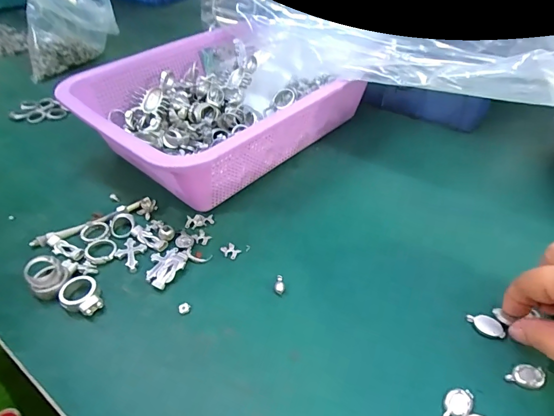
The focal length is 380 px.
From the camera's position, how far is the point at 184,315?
26.9 centimetres

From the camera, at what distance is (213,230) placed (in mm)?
331

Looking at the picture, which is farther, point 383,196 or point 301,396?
point 383,196

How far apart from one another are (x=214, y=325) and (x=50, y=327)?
11.5 cm

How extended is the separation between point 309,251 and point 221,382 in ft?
0.395

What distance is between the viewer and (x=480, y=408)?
0.217m

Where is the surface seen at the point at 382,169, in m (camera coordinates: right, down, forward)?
(0.110, -0.040, 0.393)

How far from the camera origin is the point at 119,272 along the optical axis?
0.979 ft

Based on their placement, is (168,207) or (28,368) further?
(168,207)

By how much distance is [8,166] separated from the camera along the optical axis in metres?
0.422

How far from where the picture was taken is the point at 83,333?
0.261 meters

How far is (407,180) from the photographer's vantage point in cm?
37.7

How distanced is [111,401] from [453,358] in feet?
0.702

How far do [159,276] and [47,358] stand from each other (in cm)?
8.7

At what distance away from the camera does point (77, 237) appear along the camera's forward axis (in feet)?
1.061

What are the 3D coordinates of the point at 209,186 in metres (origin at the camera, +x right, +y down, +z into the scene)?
(-0.057, -0.018, 0.317)

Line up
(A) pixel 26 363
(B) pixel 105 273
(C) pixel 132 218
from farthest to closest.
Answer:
1. (C) pixel 132 218
2. (B) pixel 105 273
3. (A) pixel 26 363

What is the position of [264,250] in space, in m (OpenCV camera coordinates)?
(-0.011, 0.035, 0.312)

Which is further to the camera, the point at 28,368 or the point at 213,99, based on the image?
the point at 213,99

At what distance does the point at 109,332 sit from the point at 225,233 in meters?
0.116

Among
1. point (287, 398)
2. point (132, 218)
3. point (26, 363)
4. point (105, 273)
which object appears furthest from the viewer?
point (132, 218)

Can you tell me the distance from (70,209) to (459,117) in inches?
16.75

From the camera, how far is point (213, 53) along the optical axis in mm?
479
